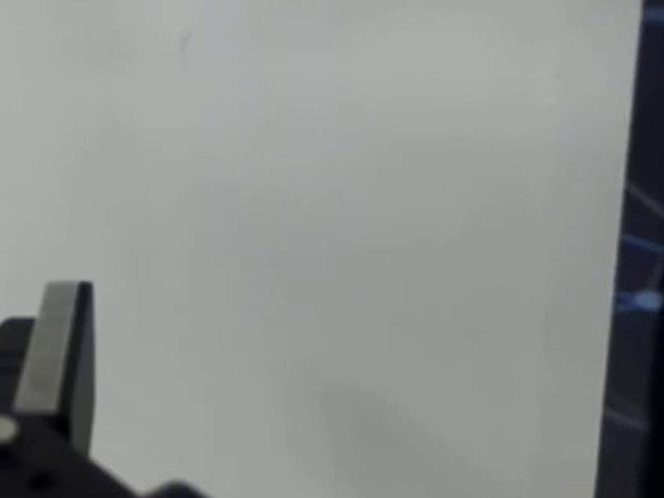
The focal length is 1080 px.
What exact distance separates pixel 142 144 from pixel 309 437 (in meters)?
0.058

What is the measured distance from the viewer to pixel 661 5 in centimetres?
13.5

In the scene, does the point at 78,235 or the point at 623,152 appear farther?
the point at 78,235

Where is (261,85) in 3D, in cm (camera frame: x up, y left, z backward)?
(2.5, 1.1, -16.4)

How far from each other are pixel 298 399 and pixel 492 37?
0.241 ft

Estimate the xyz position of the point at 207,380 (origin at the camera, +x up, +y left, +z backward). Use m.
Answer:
(-0.024, 0.023, -0.196)

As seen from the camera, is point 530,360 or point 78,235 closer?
point 530,360

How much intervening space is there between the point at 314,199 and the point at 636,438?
57 mm

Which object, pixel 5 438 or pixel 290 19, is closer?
pixel 5 438

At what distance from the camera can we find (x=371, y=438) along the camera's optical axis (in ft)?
0.604

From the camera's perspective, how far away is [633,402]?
0.527 ft

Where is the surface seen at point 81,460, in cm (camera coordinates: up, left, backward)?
(-2.2, 2.6, -10.9)

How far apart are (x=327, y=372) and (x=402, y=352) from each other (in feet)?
0.050

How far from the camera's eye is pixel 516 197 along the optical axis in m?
0.154

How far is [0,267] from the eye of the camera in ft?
0.685

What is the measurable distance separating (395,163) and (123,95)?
4.9 centimetres

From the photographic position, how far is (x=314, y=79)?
0.160 m

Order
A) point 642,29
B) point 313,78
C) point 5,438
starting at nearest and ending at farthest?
point 5,438, point 642,29, point 313,78

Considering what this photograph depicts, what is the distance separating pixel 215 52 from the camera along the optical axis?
165 millimetres

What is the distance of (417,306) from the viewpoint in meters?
0.169

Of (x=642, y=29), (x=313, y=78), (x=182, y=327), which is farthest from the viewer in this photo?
(x=182, y=327)

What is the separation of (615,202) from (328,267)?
0.149 feet

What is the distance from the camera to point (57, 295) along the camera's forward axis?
0.500 feet
